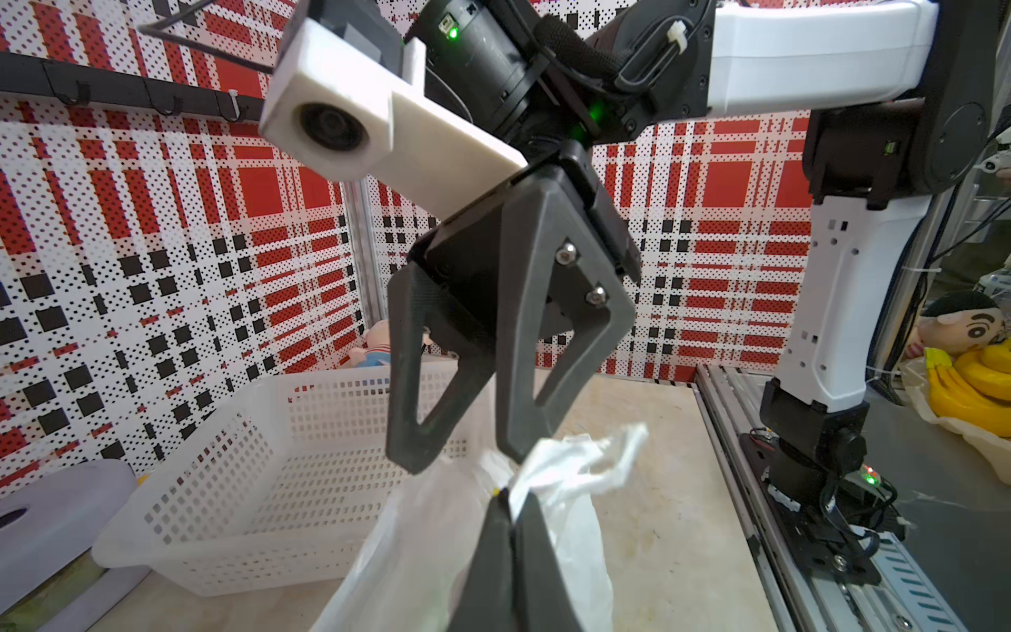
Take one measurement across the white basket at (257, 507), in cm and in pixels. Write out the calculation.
Real size ≈ 22.3 cm
Edges: (233, 396), (261, 587)
Apparent size = √((261 - 233)² + (587 - 396)²) = 193 px
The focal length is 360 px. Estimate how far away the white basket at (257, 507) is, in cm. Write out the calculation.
Distance from the camera = focal length × real size / apparent size = 360 × 22.3 / 193 = 41.6 cm
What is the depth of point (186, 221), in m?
0.488
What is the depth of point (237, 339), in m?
0.578
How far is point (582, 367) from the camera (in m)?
0.131
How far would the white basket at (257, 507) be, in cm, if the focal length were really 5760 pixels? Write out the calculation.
Distance from the camera = focal length × real size / apparent size = 5760 × 22.3 / 193 = 665.5 cm
